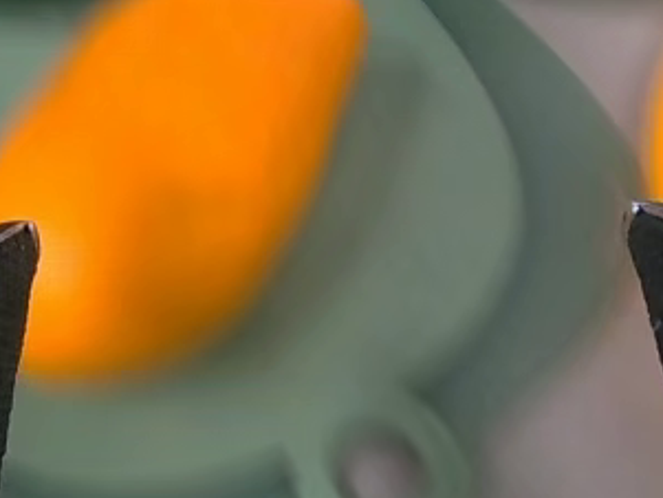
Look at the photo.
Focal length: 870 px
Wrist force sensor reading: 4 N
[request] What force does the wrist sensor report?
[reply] 4 N
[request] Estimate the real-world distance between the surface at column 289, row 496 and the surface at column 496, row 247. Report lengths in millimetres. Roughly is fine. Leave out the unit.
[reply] 73
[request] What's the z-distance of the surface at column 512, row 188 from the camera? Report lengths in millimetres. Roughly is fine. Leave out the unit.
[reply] 212
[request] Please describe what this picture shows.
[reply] The picture shows a blurry, close view of a smooth orange object resting on a grey-green surface with a ring-shaped loop, with dark gripper tips at the left and right edges.
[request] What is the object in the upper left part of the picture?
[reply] It is a smooth, rounded orange object that resembles a mango.
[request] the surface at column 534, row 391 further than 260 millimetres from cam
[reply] No
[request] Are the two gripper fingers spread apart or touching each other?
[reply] Spread apart
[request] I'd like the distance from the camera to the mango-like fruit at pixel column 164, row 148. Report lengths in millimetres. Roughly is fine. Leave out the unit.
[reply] 160
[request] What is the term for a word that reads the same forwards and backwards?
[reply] Such a word is called a palindrome.
